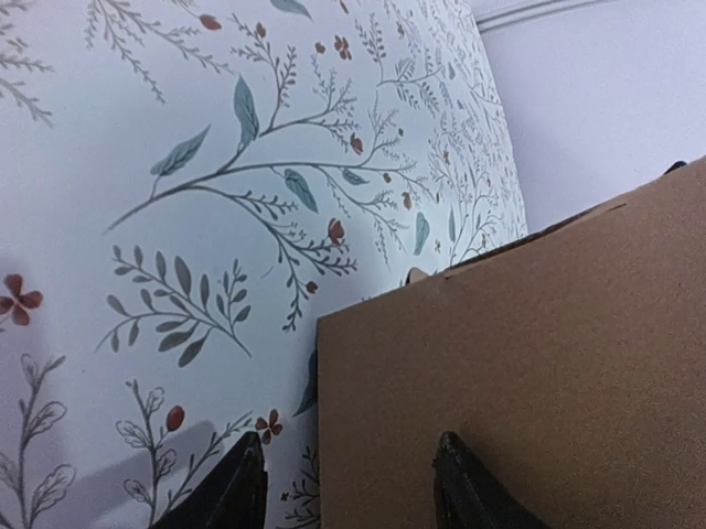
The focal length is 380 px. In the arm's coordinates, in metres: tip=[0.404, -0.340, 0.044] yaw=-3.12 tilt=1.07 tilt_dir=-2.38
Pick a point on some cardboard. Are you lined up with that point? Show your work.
Cardboard: at (555, 349)
Where the gripper would land, going straight down: (250, 426)
Error right in the picture ≈ 0.018 m
Error up in the picture ≈ 0.028 m
Picture right, in the arm's axes = (cos(yaw), sin(yaw)) = (cos(-3.12), sin(-3.12)) = (-1.000, -0.022)
Picture up, in the arm's axes = (-sin(yaw), cos(yaw)) = (0.022, -1.000)
Move = error right × picture right + error up × picture up = 0.018 × (-1.000, -0.022) + 0.028 × (0.022, -1.000) = (-0.017, -0.028) m
Target = tip + move = (0.404, -0.340) + (-0.017, -0.028) = (0.387, -0.368) m
Distance to move = √((-0.017)² + (-0.028)²) = 0.033 m
Lined up (within 0.02 m)? 0.033 ≥ 0.02, so no
